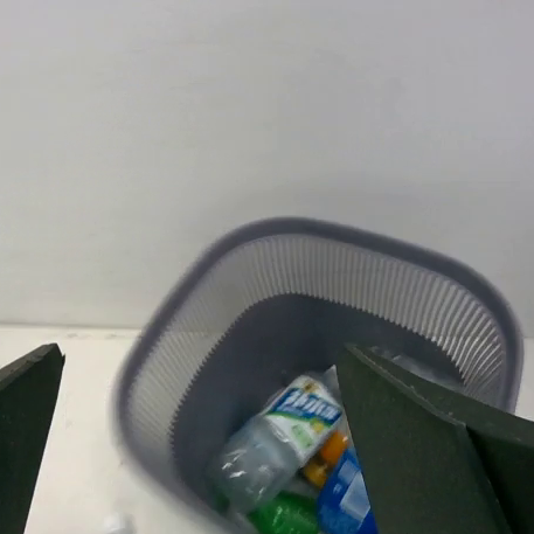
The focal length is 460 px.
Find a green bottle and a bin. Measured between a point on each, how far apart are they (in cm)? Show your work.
Green bottle: at (284, 520), depth ≈ 47.2 cm
Bin: at (269, 309), depth ≈ 47.6 cm
Offset across the image ≈ 22.0 cm
Depth offset = 47.6 - 47.2 = 0.4 cm
Distance = √(offset across the image² + depth offset²) = √(22.0² + 0.4²) = 22.0 cm
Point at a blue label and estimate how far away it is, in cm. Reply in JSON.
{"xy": [344, 508], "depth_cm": 44.3}
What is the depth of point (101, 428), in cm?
64.9
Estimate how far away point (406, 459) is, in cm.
9.9
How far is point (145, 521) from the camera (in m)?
0.561
